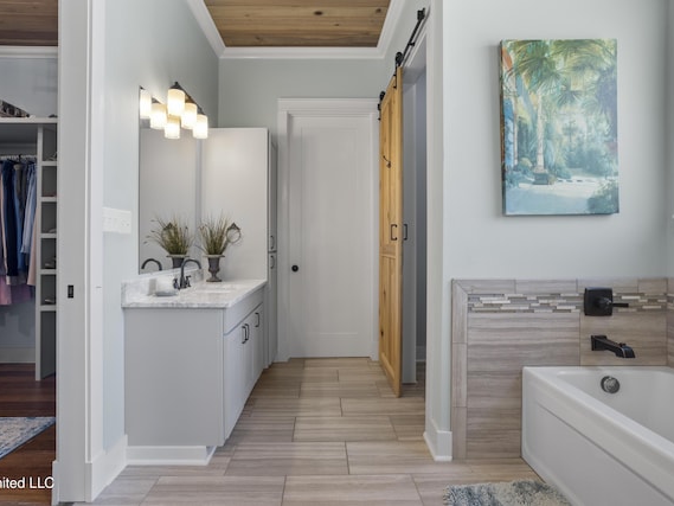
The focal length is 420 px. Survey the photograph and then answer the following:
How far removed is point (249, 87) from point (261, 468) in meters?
3.21

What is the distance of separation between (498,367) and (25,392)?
314cm

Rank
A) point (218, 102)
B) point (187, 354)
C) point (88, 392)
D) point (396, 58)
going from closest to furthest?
point (88, 392), point (187, 354), point (396, 58), point (218, 102)

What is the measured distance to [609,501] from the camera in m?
1.45

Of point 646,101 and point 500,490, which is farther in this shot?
point 646,101

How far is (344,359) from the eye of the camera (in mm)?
3887

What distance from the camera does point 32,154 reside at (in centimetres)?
353

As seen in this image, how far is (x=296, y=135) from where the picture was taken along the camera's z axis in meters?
3.93

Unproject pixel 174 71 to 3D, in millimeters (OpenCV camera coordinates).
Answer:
(-1082, -1207, 2755)

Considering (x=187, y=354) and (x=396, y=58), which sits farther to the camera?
(x=396, y=58)

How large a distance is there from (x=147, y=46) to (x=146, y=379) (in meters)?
1.80

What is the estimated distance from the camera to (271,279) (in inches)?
147

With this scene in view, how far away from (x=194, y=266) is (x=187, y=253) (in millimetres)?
250

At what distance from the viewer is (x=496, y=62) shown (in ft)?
6.80

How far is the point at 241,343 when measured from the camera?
2.44 m

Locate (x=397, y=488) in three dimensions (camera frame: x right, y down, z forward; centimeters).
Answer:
(26, 103, 182)

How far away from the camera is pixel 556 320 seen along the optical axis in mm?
2089

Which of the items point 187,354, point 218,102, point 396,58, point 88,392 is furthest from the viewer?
point 218,102

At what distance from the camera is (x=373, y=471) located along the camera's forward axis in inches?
77.4

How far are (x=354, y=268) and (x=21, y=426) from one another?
105 inches

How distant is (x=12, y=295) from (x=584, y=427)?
3944 mm

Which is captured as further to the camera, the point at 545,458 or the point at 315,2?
the point at 315,2

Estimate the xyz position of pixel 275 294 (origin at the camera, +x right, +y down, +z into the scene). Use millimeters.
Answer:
(-574, 386, 3861)
